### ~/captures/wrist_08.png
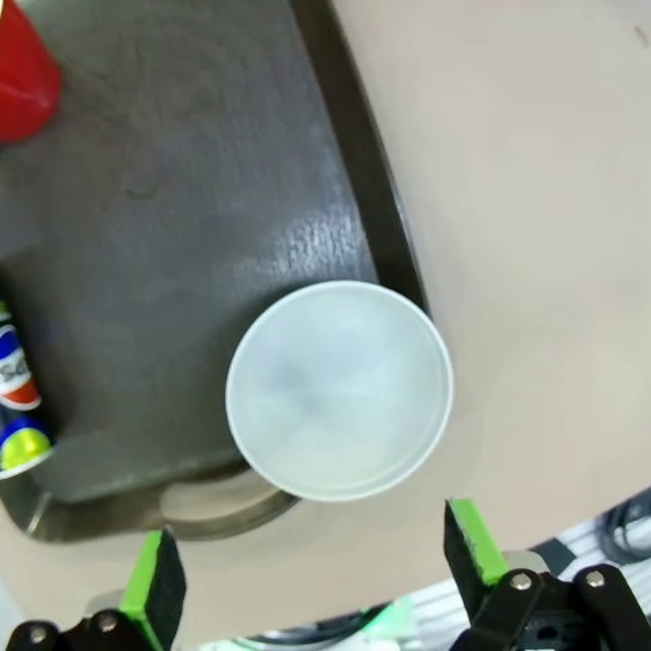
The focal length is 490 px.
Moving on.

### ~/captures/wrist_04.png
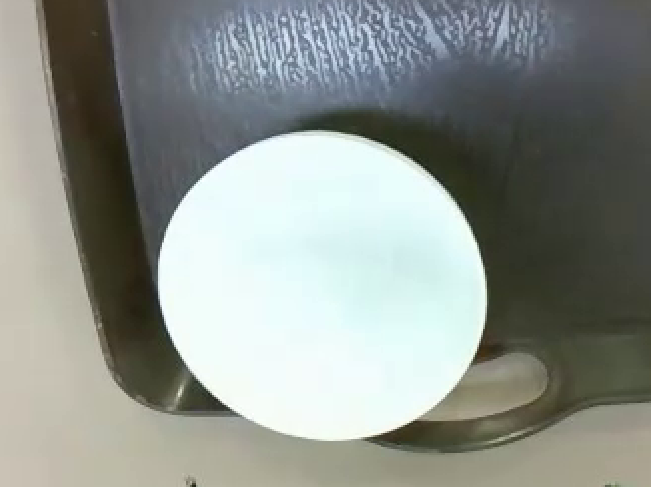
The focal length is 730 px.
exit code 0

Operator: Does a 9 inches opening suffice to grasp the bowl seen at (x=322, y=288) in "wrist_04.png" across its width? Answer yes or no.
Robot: Yes
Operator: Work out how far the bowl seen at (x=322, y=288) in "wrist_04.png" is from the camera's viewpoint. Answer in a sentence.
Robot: The depth is 9 inches.
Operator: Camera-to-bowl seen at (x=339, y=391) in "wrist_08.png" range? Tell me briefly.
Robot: 11 inches.
